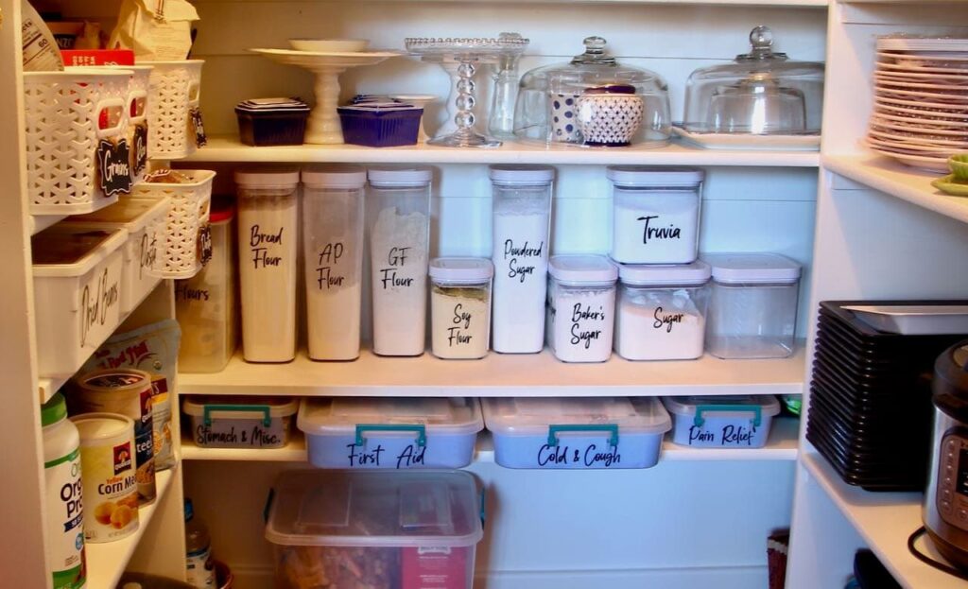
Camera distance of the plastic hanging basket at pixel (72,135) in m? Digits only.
1.93
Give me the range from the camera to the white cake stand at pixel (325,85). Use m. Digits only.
2.67
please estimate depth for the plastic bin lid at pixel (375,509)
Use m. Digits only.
2.86
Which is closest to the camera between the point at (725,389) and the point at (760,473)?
point at (725,389)
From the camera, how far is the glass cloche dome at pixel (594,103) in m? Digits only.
2.62
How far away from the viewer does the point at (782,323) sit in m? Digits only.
2.82
